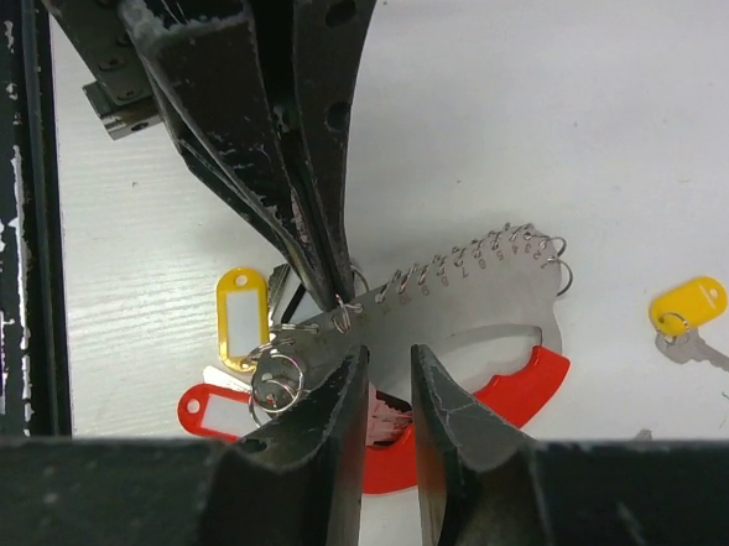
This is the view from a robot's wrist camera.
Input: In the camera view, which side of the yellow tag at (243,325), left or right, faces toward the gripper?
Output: right
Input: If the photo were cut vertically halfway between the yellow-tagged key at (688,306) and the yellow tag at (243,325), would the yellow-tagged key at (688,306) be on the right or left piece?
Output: right
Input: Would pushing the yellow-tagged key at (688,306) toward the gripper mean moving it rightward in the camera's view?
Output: no
